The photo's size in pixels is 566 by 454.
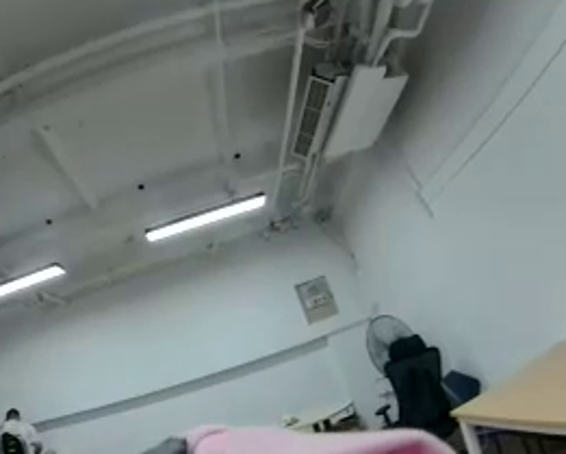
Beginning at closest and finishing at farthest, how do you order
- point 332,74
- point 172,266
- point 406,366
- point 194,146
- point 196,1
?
point 196,1
point 332,74
point 406,366
point 194,146
point 172,266

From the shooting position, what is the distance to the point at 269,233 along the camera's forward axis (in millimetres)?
4580

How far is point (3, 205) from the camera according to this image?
254.5 centimetres

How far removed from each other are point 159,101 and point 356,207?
2803mm

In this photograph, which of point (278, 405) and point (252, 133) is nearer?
point (252, 133)

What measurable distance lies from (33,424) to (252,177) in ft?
14.962

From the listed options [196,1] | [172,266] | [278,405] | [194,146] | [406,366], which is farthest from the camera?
[172,266]

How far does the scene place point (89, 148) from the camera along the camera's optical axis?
2.645 meters

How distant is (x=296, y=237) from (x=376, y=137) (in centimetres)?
213.0

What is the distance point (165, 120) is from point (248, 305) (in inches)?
105.32

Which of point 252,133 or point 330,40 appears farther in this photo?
point 252,133

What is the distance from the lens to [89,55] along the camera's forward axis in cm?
197.6

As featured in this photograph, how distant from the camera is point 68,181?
2.785 meters

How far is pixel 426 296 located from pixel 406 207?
3.103 ft

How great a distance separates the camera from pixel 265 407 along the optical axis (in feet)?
12.944

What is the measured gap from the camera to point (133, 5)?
6.153ft

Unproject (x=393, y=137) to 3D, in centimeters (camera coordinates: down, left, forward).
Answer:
(-88.3, -110.5, 333.2)

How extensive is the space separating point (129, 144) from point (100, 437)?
3.780 meters

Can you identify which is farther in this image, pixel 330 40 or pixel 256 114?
pixel 256 114

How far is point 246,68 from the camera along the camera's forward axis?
9.001 feet

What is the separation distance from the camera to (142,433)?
3.495 metres

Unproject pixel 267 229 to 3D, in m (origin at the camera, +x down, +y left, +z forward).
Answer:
(0.026, 0.196, 4.407)

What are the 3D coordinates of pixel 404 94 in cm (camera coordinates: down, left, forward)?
(-120.1, -112.5, 300.4)
